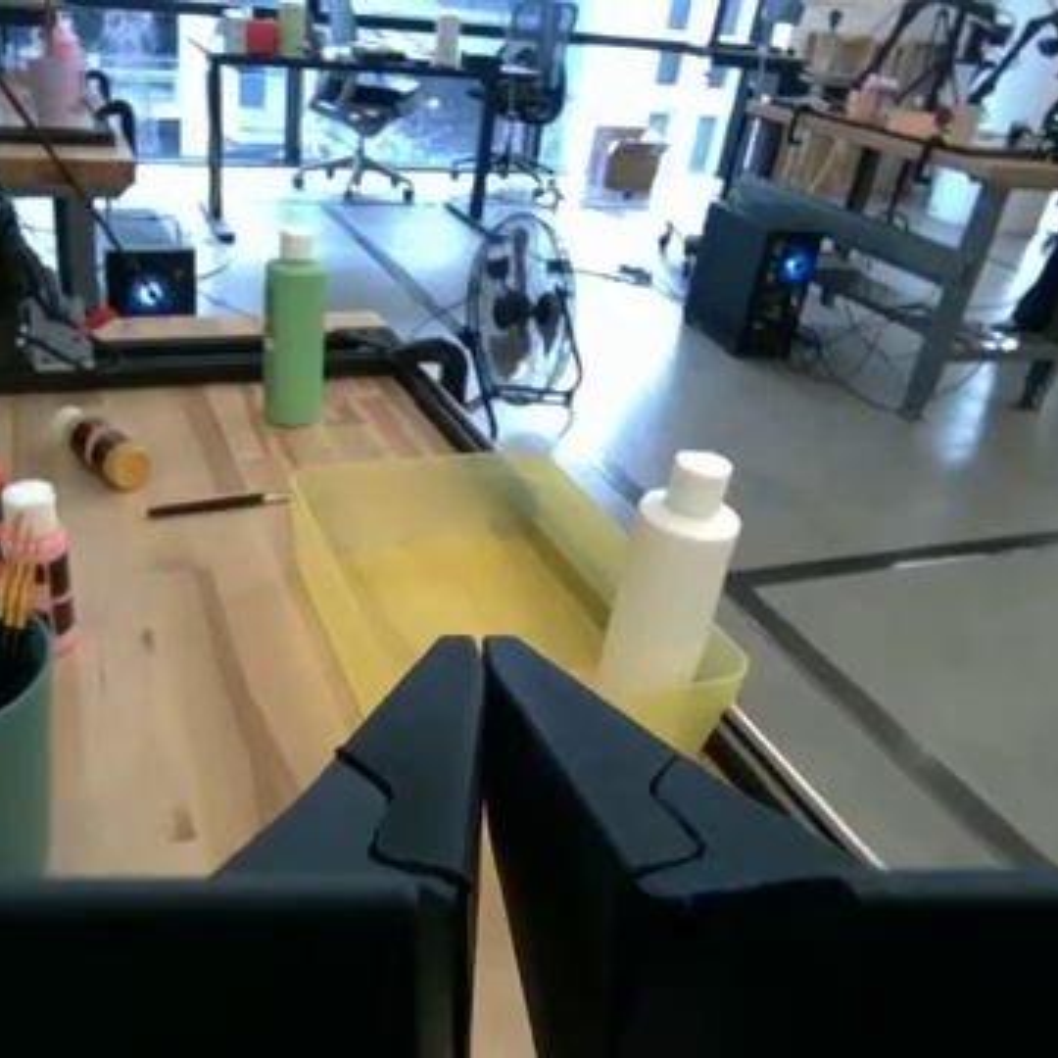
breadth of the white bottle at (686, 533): 0.046 metres.
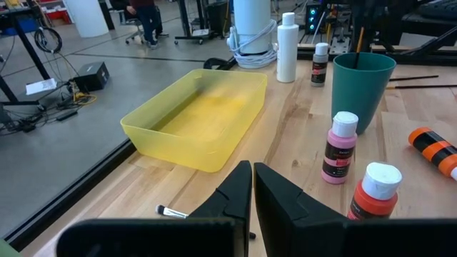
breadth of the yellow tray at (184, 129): 0.260 metres.
